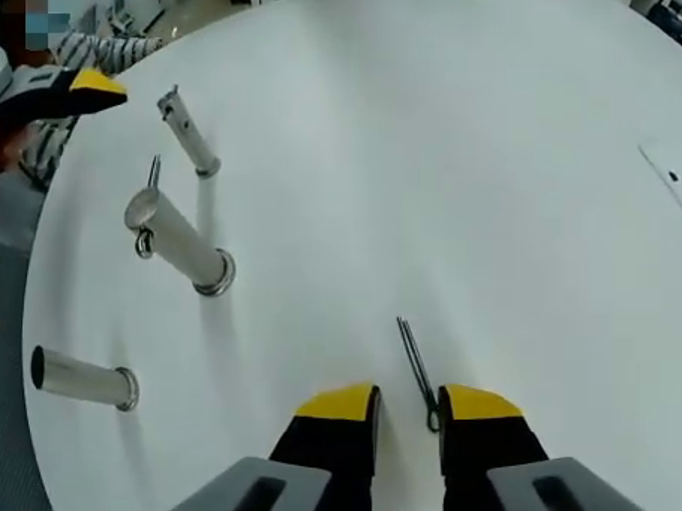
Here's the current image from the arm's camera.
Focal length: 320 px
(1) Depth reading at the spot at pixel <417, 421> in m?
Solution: 0.116
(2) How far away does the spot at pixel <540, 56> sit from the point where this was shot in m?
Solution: 0.219
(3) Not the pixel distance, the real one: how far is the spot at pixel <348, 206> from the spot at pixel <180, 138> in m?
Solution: 0.110
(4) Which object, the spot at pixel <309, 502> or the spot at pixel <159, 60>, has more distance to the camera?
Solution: spot at pixel <159, 60>
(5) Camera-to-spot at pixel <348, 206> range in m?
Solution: 0.167
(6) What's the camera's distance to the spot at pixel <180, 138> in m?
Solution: 0.163
